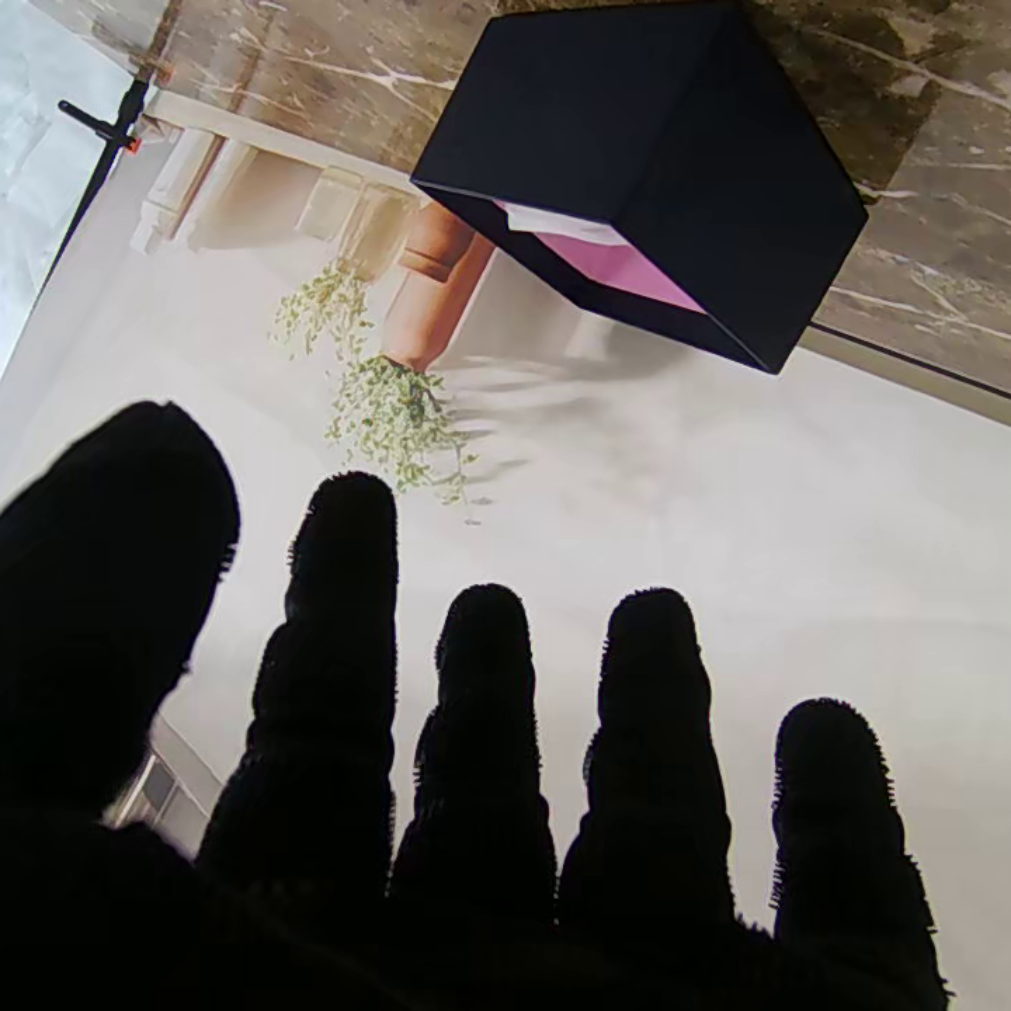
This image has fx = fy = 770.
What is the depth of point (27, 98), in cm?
167.5
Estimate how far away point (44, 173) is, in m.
1.627
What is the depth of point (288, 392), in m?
0.829
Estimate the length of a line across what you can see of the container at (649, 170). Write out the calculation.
True span ≈ 17.3 cm
Opposite edges: (473, 50), (845, 260)
Span in the image = √((845 − 473)² + (260 − 50)²) = 427 px
